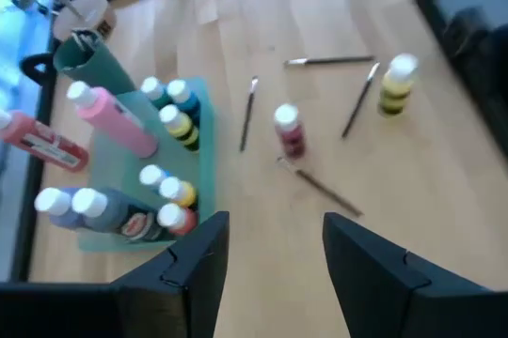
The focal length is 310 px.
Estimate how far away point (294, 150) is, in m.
0.420
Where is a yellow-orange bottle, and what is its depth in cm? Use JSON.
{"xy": [398, 80], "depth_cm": 35.5}
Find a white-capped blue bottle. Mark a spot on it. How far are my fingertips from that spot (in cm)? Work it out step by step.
Where the fingertips would meet: at (275, 225), depth ≈ 11.0 cm
White-capped blue bottle: at (184, 99), depth ≈ 43.6 cm
Forward = object depth - fingertip depth = 43.6 - 11.0 = 32.6 cm
Right of the fingertips ≈ -10.0 cm
Down from the fingertips ≈ -12.4 cm
Straight-line distance = sqrt(forward^2 + right^2 + down^2) = sqrt(32.6^2 + (-10.0)^2 + (-12.4)^2) = 36.3 cm
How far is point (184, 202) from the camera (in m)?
0.383
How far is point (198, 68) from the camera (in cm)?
56.6
